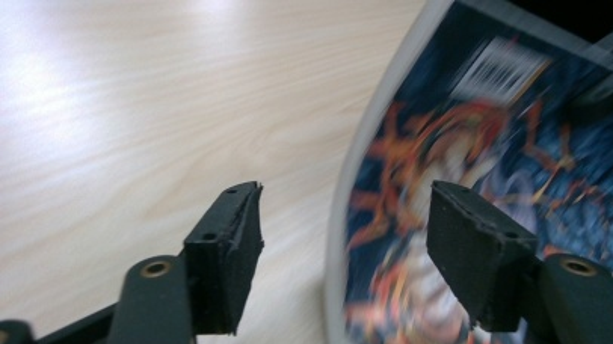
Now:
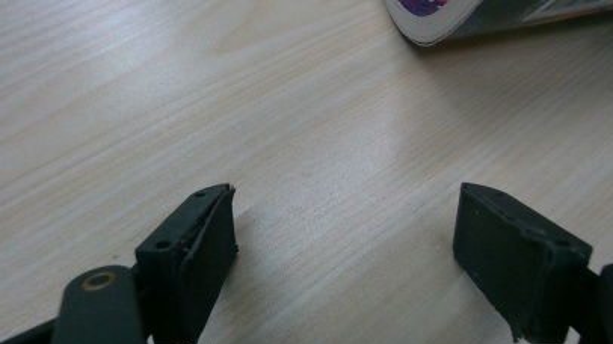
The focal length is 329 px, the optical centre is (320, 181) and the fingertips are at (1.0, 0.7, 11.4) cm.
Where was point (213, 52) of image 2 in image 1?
[141, 219]
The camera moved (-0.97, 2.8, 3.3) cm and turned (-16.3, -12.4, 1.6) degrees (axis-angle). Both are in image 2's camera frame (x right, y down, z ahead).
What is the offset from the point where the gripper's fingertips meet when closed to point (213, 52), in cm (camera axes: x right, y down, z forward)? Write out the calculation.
In image 1: (141, 219)
Lens distortion: small
Corrected for the turn = (141, 219) rotated by (16.3, 12.4, -1.6) degrees = (224, 129)
Disparity in y = 129 - 52 = 77 px
Pixels from centre = 129 - 181 = -52 px
Depth = (focal length * move down - pixels from centre * move ahead) / disparity = (329 * 2.8 - (-52) * 3.3) / 77 = (921.2 - (-171.6)) / 77 = 1092.8 / 77 = 14.2 cm
Right of the camera = (x - centre x) * depth / focal length = (213 - 320) * 14.2 / 329 = -4.6 cm
Down from the camera = (y - centre y) * depth / focal length = (52 - 181) * 14.2 / 329 = -5.6 cm
From the fingertips = (right, down, depth) - fingertips = (-4.6, -5.6, 14.2) - (1.0, 0.7, 11.4) = (-5.6, -6.3, 2.8) cm
Between the fingers? no
